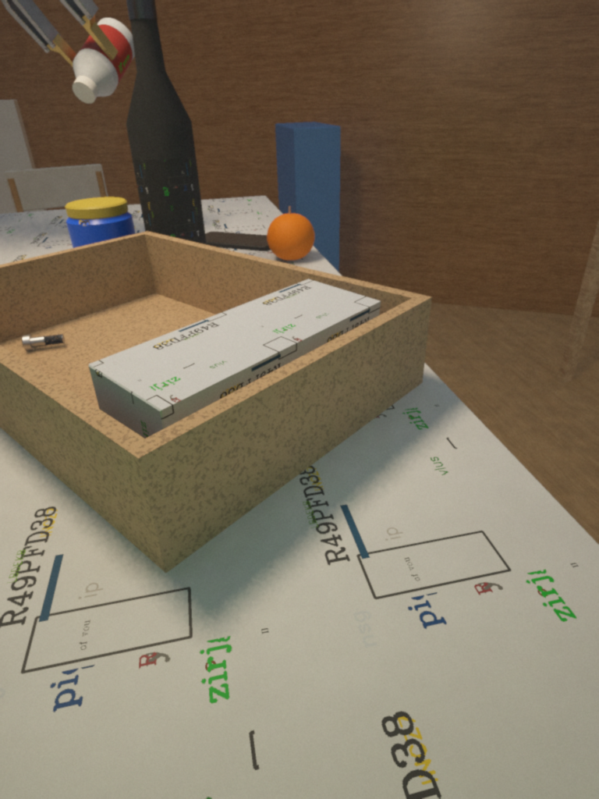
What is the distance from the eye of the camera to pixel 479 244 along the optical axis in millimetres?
2834

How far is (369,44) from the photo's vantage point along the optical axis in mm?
2546

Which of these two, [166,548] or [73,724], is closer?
[73,724]

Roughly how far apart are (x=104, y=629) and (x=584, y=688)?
21.0 centimetres

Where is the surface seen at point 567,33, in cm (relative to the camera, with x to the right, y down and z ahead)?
(119.7, -163.6, 227.5)

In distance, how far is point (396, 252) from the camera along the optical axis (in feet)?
9.87

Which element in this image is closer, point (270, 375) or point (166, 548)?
point (166, 548)

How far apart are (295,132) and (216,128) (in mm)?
1059

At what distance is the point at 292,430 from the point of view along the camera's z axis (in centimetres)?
30.8

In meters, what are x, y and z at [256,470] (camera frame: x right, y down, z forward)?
(-0.025, 0.041, 0.295)

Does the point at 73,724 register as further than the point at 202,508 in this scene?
No

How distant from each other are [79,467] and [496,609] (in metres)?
0.23

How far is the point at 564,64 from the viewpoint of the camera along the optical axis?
2.33 meters

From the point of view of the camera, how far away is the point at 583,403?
6.790 ft

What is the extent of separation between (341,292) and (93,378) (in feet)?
0.65

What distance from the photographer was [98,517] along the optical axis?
302 millimetres

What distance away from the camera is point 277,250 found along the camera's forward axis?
2.393 ft
